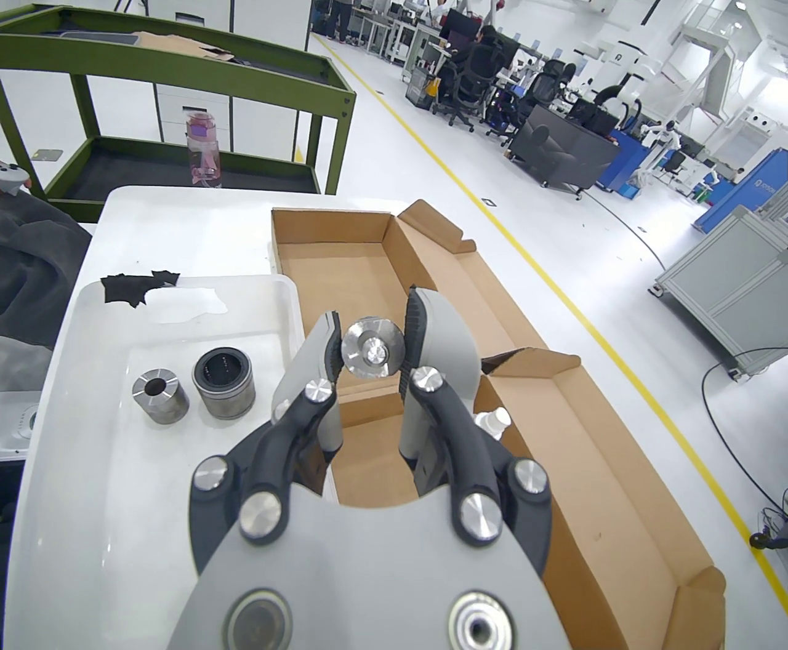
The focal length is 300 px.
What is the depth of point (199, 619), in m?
0.043
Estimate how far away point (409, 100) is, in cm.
411.2
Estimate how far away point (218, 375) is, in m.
0.306
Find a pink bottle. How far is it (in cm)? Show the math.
Pixel: (201, 127)
Edge pixels: (188, 151), (219, 148)
Size in pixels = √((219 - 188)² + (151 - 148)²) = 31 px
True size ≈ 7.6 cm
Distance = focal length × true size / size in pixels = 300 × 7.6 / 31 = 73.5 cm
